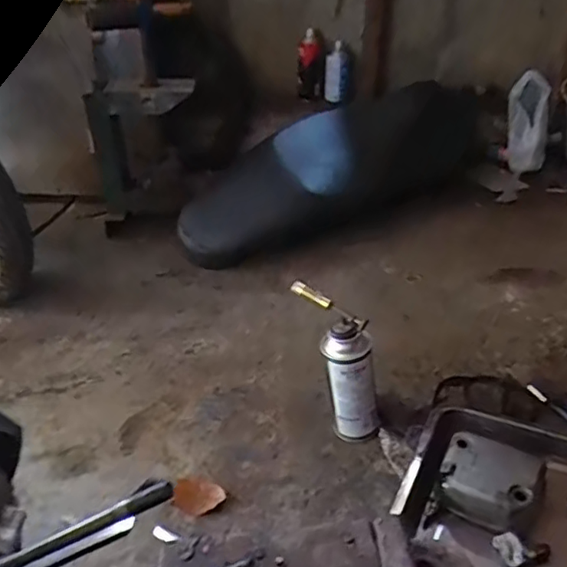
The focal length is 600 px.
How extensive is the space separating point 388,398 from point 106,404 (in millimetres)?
458

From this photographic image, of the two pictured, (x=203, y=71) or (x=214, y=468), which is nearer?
(x=214, y=468)

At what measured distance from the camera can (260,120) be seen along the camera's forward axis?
5.678 ft

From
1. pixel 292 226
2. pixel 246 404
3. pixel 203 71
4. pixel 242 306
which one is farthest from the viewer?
pixel 203 71

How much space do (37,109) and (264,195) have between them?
619 mm

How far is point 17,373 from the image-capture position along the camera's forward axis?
3.485 ft

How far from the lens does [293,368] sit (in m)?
1.031

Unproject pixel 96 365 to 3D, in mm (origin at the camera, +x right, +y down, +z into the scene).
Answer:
(-335, 148, 1077)

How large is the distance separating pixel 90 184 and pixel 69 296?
45.2 cm

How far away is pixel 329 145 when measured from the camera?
133.1 cm

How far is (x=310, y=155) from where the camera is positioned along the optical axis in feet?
4.387

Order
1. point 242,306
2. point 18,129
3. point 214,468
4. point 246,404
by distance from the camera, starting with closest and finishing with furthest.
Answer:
point 214,468
point 246,404
point 242,306
point 18,129

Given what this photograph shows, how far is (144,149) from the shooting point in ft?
4.573

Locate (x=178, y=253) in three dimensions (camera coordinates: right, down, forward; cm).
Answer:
(-23.8, -6.8, 135.3)

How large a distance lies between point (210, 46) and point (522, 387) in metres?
1.261

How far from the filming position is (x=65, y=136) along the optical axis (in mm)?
1517

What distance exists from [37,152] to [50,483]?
3.136ft

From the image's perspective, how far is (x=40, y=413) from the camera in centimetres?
96.9

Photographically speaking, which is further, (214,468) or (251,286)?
(251,286)

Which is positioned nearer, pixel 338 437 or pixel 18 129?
pixel 338 437

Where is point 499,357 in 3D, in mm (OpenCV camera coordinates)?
(352, 120, 975)

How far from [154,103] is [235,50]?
0.430 meters

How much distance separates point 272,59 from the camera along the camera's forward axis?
1648 mm
